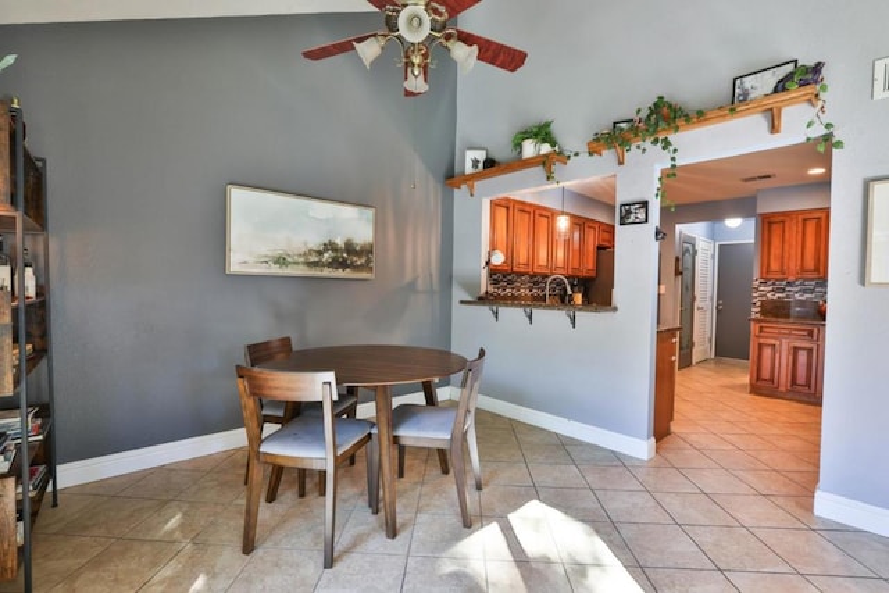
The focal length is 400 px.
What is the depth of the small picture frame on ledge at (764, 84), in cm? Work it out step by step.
Edge pixels: (732, 85), (797, 65)
True span ≈ 39.6 cm
Span in pixels = √((797 - 732)² + (85 - 65)²) = 68 px
Depth = focal length × true span / span in pixels = 400 × 39.6 / 68 = 232.9 cm
